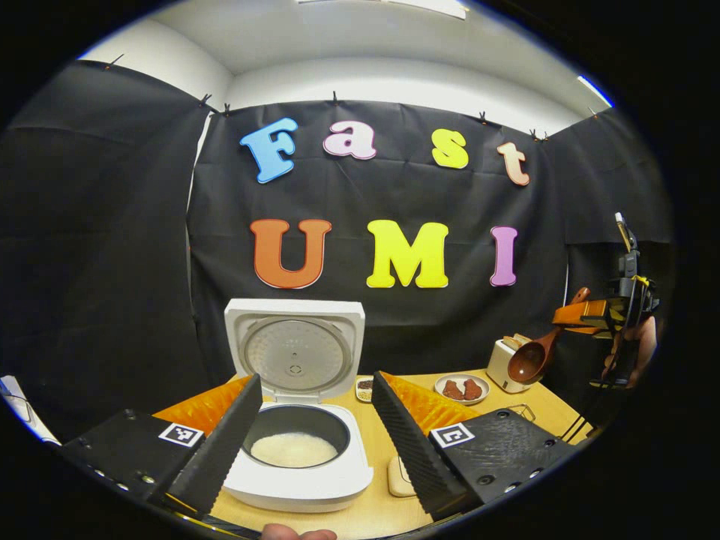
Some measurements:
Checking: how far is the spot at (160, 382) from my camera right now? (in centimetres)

~58.6 centimetres.

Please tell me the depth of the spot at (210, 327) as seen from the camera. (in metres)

~0.869 metres.

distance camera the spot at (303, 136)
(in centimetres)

~87.7 centimetres.

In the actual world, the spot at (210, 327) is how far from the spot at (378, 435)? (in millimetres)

~837 millimetres.

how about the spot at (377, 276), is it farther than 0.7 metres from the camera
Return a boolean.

True

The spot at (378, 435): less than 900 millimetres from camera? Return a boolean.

True

